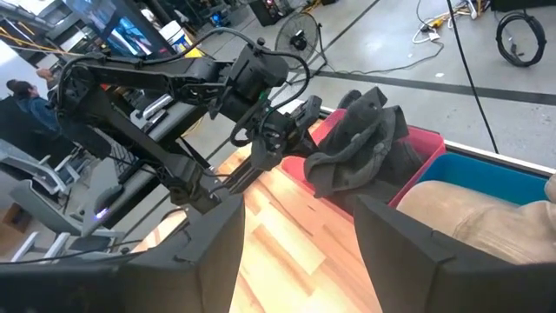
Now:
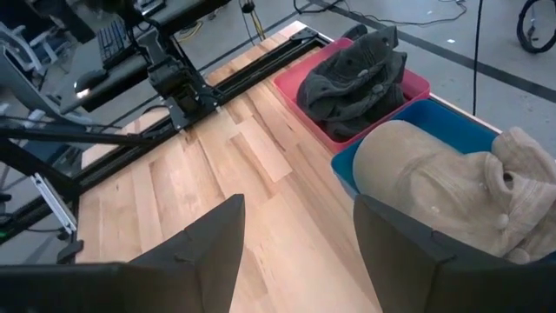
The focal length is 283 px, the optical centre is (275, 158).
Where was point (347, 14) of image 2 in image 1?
[333, 75]
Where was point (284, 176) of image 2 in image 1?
[319, 266]
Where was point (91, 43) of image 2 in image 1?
[107, 159]
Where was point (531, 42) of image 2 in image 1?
[518, 57]
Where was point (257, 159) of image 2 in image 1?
[285, 251]
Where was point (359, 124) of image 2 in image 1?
[384, 193]
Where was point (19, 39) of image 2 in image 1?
[45, 168]
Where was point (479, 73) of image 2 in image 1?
[480, 97]
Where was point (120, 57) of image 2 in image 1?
[132, 170]
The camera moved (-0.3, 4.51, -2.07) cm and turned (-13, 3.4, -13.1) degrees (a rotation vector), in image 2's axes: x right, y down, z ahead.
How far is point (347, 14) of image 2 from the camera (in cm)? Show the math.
Same point in image 1: (333, 75)
Lens distortion: small
Without the rotation = (333, 75) rotated by (13, -3.4, 13.1) degrees = (347, 17)
Parallax in y = 17 − 14 = 3 px, too small to triangulate
Depth by eye ≈ 247.0 cm
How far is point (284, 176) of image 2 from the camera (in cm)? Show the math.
Same point in image 1: (319, 266)
Lens distortion: small
Without the rotation = (319, 266) rotated by (13, -3.4, 13.1) degrees = (283, 202)
Parallax in y = 202 − 176 = 26 px
Pixels from centre = 202 − 158 = 44 px
Depth = (focal length × move down − pixels from centre × move ahead) ÷ parallax = (283 × 4.51 − 44 × (-2.07)) ÷ 26 = (1276.33 − (-91.08)) ÷ 26 = 1367.41 ÷ 26 = 52.6 cm
